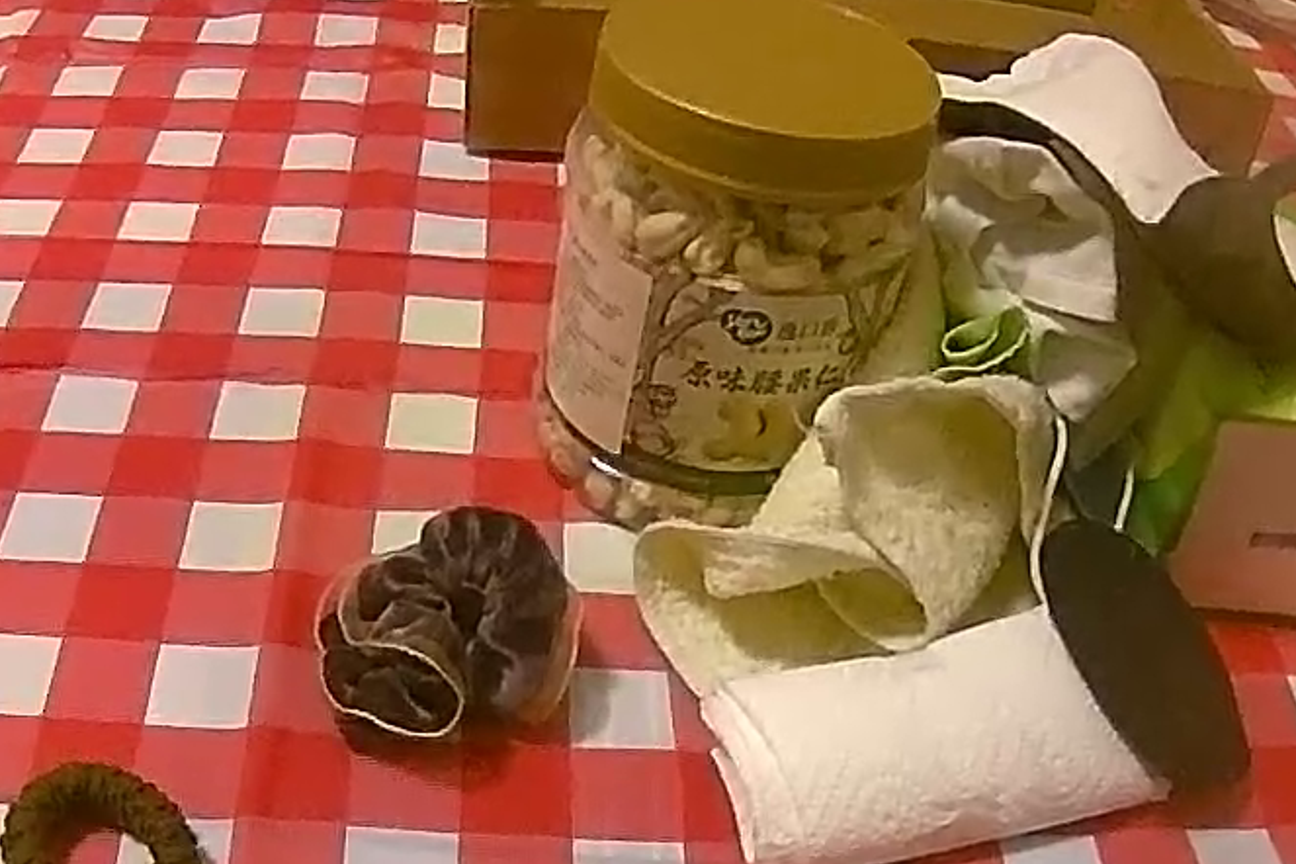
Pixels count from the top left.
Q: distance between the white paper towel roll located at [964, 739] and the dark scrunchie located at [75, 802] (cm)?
21.3cm
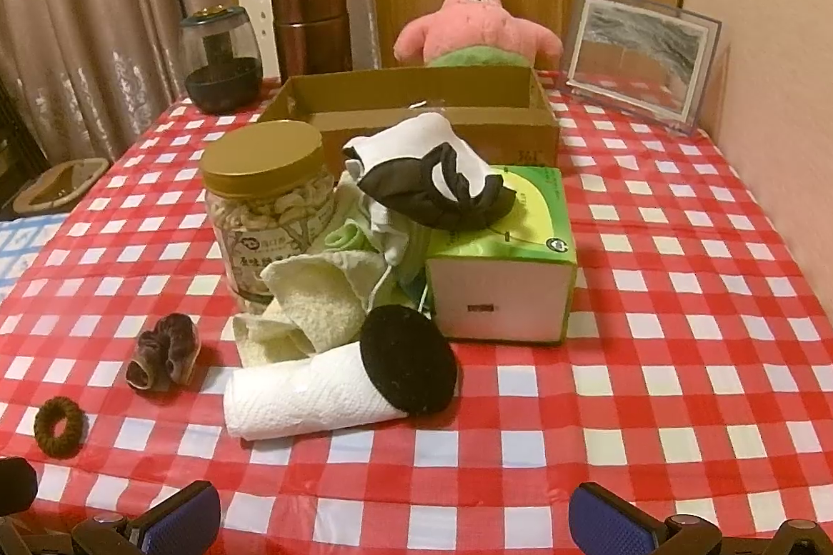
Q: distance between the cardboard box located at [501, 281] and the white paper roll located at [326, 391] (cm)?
13.3cm
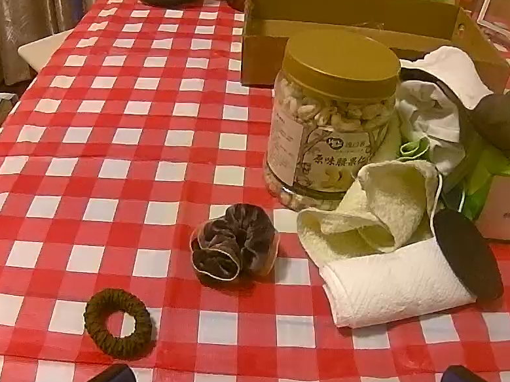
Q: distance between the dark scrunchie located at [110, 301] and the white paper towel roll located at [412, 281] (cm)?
21.6cm
